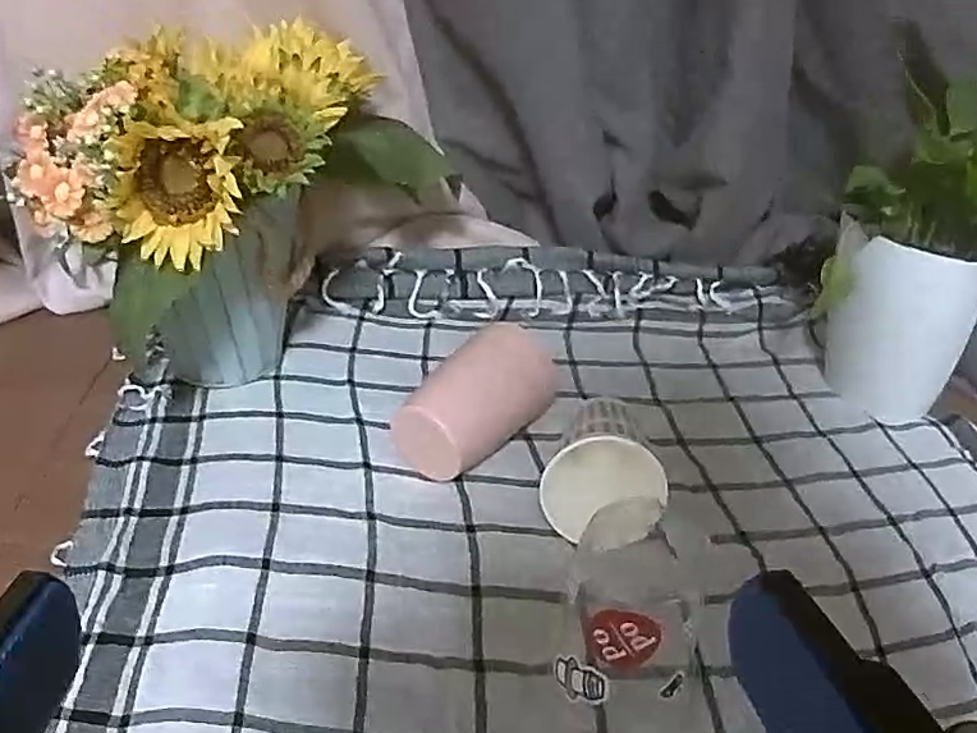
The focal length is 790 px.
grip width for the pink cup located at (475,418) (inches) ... 3
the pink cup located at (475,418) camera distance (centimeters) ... 51
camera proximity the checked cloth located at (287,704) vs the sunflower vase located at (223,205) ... checked cloth
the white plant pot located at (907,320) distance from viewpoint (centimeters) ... 52
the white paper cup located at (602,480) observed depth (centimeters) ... 44
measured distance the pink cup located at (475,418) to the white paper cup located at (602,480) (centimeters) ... 10
